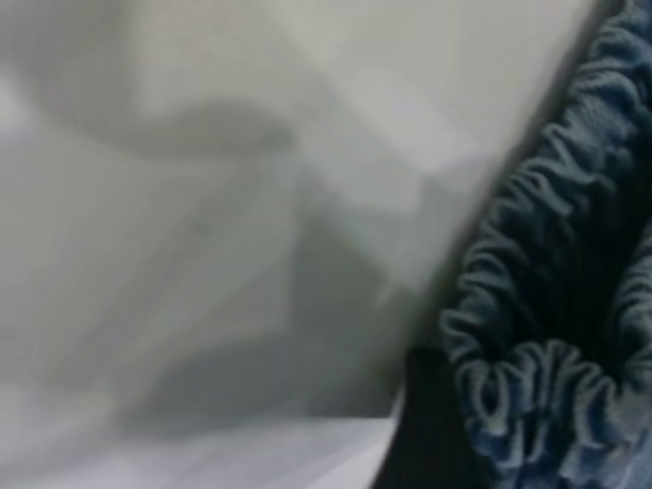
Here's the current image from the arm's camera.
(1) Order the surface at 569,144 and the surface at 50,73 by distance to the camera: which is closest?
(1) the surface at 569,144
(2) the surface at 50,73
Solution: (2) the surface at 50,73
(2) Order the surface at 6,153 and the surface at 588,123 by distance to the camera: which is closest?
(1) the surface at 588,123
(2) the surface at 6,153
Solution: (2) the surface at 6,153
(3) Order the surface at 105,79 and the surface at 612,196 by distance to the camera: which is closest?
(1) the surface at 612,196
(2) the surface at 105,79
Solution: (2) the surface at 105,79
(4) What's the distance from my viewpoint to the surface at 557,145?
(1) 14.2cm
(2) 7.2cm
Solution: (1) 14.2cm
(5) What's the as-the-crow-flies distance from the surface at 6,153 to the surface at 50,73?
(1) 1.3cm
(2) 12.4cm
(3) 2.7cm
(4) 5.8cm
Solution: (1) 1.3cm
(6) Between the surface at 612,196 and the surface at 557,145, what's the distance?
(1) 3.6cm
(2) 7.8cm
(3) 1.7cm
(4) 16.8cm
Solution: (3) 1.7cm
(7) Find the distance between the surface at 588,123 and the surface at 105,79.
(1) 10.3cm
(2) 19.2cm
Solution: (1) 10.3cm
